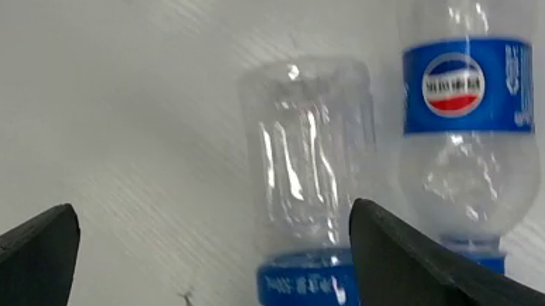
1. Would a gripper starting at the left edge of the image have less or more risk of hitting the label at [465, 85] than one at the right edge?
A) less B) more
A) less
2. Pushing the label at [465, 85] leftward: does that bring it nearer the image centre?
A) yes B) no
A) yes
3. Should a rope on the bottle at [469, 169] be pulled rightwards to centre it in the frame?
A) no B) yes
A) no
